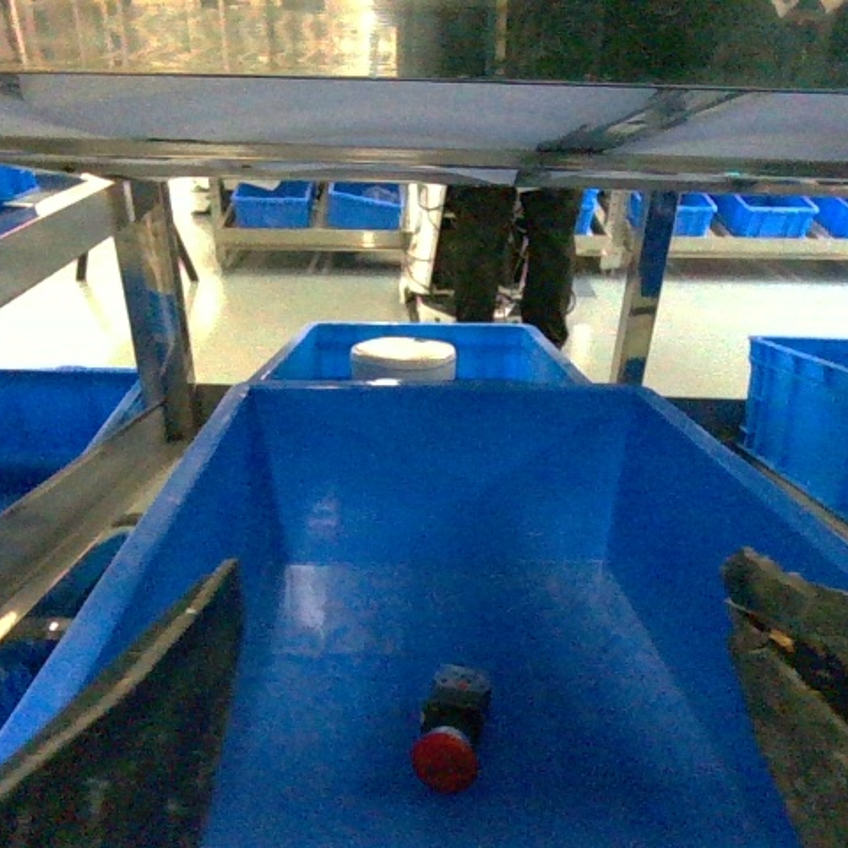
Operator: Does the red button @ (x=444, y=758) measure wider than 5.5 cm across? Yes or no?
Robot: no
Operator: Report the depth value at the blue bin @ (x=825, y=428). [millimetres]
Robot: 837 mm
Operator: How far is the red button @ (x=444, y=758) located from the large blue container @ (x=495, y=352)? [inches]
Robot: 28.8 in
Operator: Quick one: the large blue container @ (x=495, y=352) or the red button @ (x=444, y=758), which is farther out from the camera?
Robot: the large blue container
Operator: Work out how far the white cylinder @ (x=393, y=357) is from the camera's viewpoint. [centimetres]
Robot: 92.3 cm
